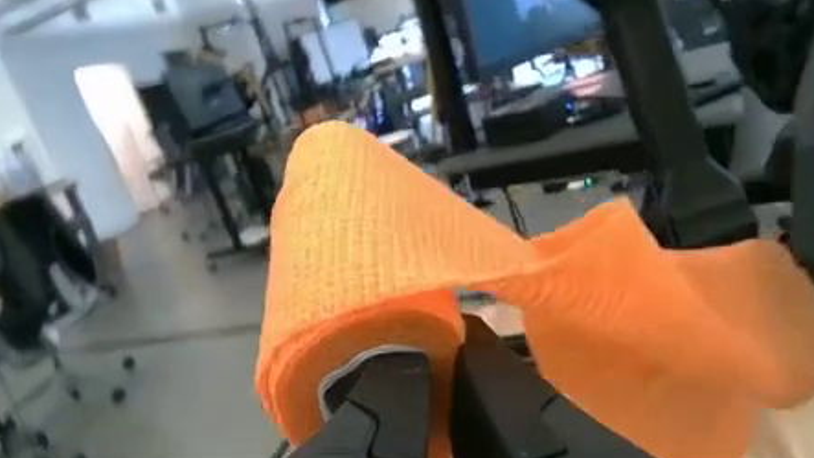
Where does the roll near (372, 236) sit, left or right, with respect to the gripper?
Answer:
Left.
